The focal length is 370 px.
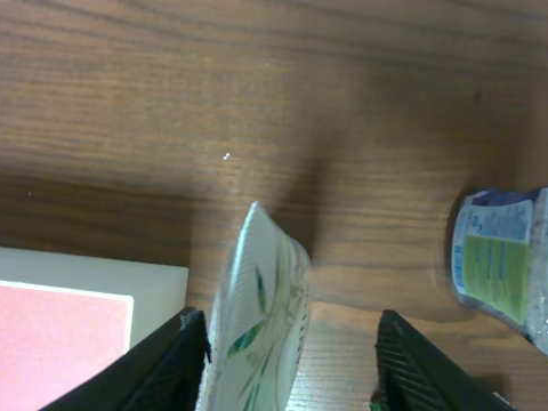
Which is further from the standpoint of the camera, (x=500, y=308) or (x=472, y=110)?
(x=472, y=110)

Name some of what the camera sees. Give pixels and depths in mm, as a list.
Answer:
- green label (494, 272): 187 mm

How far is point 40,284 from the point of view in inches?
6.92

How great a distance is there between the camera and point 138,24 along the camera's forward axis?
27.2 centimetres

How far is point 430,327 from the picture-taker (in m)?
0.256

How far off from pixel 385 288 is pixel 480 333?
0.074m

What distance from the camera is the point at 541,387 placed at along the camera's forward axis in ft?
0.822

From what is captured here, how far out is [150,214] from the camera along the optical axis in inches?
10.57

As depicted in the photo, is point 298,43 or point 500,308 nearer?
point 500,308

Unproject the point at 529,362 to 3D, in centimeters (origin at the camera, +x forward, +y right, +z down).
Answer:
(25.2, 17.9, 11.0)

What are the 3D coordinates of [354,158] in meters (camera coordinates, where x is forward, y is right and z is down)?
(0.262, 0.058, -0.034)

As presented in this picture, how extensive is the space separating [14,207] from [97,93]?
0.337 ft

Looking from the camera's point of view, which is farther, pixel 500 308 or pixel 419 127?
pixel 419 127

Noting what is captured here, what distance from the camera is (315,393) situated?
25.9 cm

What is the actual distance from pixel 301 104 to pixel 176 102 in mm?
91

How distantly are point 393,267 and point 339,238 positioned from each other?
0.142 feet

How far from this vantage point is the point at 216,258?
265 millimetres

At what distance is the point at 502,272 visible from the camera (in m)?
0.180
